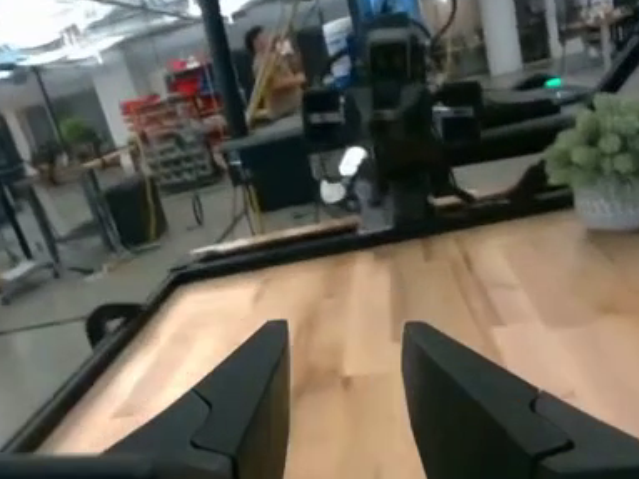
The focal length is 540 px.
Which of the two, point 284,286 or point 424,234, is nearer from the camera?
point 284,286

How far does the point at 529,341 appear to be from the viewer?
1.177 feet

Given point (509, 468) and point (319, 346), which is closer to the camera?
point (509, 468)

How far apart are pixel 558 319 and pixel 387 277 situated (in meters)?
0.17

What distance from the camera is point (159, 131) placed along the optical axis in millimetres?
4315

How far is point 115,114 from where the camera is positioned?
15.074 ft

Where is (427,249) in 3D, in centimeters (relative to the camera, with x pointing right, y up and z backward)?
(10.8, -1.0, -54.6)

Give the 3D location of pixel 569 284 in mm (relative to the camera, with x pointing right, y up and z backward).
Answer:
(186, -34, -409)

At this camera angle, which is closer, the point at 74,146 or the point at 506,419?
the point at 506,419

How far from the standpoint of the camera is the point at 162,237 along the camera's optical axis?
3.72 meters

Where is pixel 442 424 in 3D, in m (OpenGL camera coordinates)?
(0.019, -0.029, -0.084)

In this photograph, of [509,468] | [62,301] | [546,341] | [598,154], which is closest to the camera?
[509,468]

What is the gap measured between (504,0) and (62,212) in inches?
148.08

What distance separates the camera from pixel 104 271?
10.767 feet

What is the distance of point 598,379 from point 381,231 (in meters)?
0.35

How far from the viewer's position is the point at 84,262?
142.14 inches

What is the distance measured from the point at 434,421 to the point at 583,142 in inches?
21.49

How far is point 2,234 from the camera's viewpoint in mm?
3957

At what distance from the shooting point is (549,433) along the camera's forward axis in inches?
2.50

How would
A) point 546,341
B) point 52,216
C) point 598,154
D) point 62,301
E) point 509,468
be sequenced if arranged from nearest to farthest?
point 509,468 < point 546,341 < point 598,154 < point 62,301 < point 52,216

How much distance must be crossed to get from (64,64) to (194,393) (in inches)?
196.26

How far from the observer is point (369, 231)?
63.5cm

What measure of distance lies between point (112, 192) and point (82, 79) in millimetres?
1272
